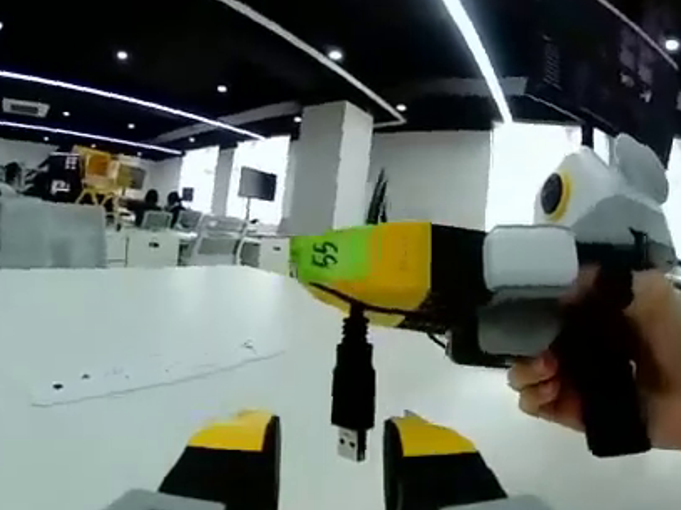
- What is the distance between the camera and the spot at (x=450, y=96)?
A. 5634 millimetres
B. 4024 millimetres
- B. 4024 millimetres
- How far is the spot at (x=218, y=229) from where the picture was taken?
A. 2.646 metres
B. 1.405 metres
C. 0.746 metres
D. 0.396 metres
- A. 2.646 metres
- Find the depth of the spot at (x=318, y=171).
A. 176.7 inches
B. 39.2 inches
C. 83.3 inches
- A. 176.7 inches
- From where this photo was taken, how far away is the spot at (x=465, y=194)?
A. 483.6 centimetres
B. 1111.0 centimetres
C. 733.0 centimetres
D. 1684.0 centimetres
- A. 483.6 centimetres
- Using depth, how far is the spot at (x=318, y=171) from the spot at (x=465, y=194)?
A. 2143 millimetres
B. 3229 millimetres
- A. 2143 millimetres
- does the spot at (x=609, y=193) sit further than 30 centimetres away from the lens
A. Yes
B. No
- B. No
